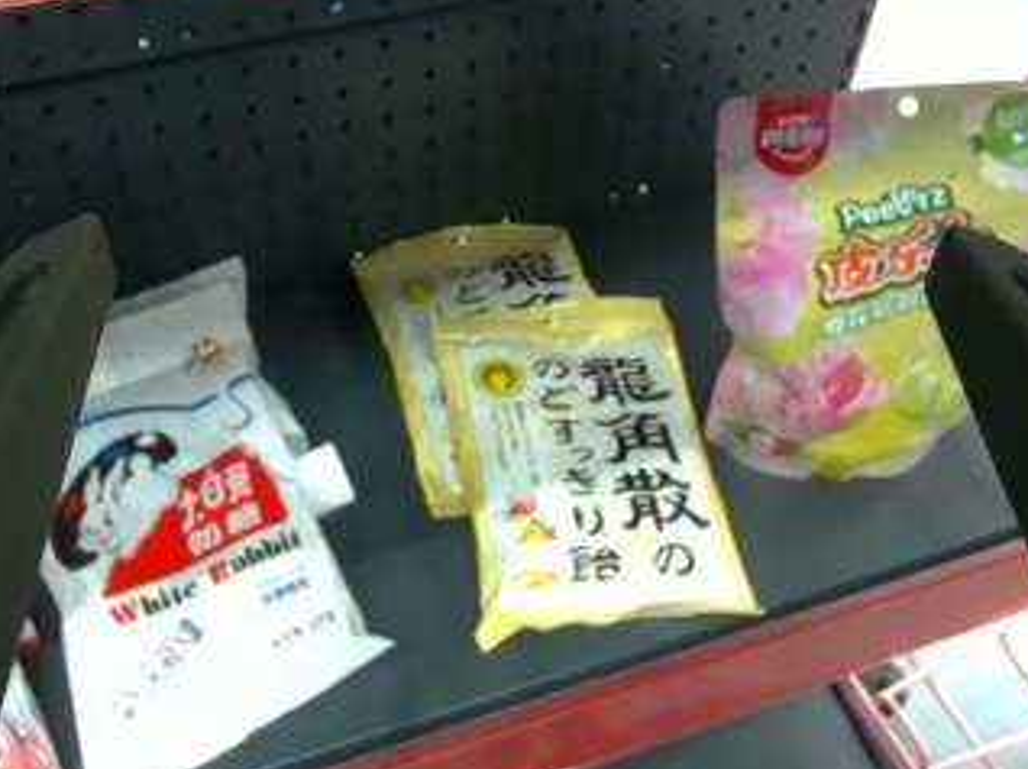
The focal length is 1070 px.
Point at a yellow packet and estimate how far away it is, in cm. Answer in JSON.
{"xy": [596, 502], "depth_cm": 51.0}
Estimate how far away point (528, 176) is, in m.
0.65
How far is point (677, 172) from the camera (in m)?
0.69
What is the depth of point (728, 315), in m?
0.50
